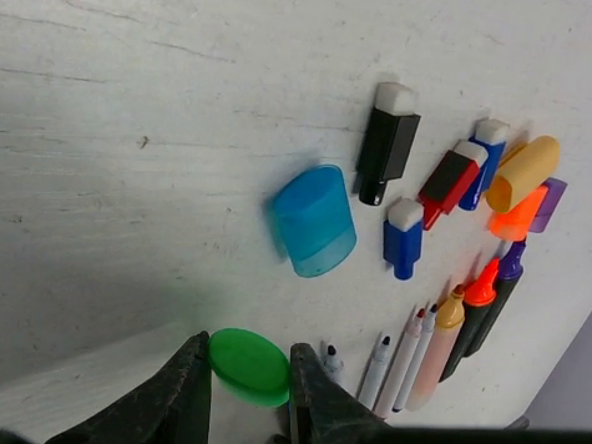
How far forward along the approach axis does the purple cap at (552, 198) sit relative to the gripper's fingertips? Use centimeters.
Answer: 14.3 centimeters
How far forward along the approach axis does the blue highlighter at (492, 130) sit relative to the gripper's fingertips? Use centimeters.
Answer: 10.5 centimeters
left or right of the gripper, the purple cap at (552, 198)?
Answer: right
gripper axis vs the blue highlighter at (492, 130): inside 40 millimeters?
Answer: no
